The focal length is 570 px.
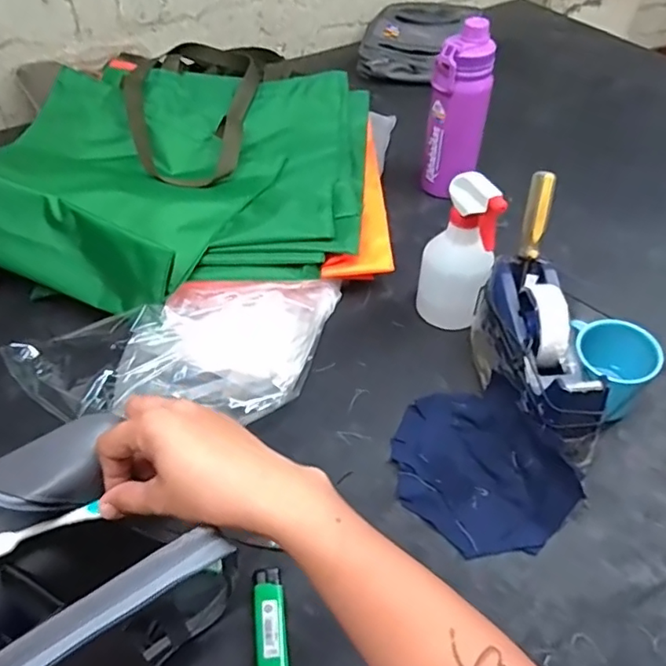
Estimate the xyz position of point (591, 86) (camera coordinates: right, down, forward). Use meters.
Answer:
(0.483, -0.462, 1.095)

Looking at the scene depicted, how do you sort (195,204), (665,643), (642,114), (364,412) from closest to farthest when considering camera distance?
1. (665,643)
2. (364,412)
3. (195,204)
4. (642,114)

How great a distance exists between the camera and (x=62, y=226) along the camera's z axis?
26.32 inches

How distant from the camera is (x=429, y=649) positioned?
0.286 meters

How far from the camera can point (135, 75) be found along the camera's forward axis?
0.855 metres

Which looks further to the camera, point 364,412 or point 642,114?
point 642,114

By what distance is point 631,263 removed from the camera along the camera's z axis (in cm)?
75.7

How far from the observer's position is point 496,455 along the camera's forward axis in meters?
0.555

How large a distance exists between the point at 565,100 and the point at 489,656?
102.8 centimetres

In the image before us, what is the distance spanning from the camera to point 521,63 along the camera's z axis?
3.806ft

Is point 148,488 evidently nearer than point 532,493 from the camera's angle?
Yes

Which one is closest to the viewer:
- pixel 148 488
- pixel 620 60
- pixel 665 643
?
pixel 148 488

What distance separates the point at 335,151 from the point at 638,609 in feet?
2.191

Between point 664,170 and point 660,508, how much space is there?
0.578 metres

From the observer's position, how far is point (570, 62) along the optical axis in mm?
1166

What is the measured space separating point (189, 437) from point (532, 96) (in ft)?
3.293

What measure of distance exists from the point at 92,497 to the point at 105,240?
0.366m

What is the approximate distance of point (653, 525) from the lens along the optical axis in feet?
1.722

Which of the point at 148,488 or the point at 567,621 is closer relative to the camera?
the point at 148,488

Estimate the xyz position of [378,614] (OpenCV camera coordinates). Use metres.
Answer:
(0.023, 0.143, 0.291)

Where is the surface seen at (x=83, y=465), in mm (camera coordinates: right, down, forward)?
(-153, 81, 341)

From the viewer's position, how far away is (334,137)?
0.861 meters

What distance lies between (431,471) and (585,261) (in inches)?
14.97
